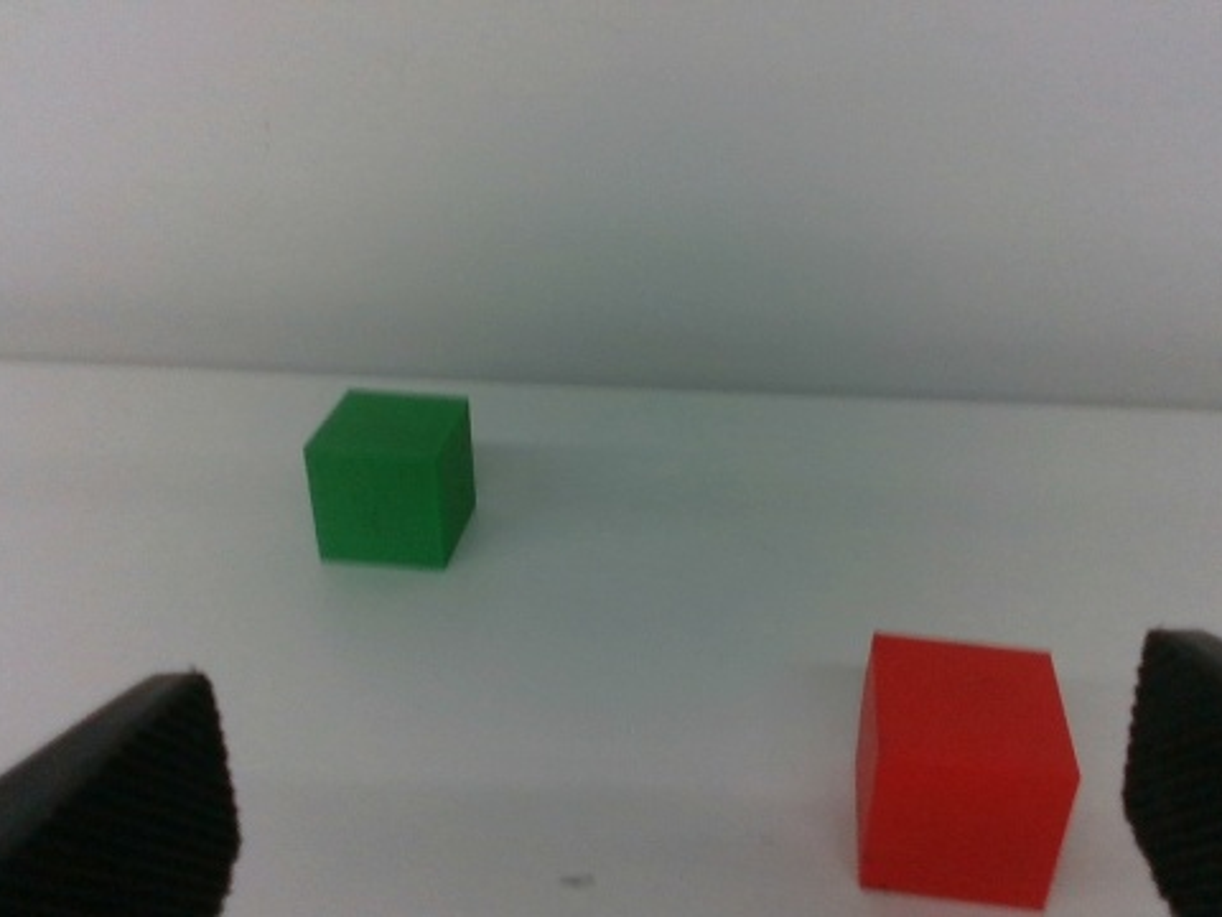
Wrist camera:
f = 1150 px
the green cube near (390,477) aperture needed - 6.4 centimeters.
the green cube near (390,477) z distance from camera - 42.5 centimeters.
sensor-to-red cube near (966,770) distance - 28.8 centimeters.
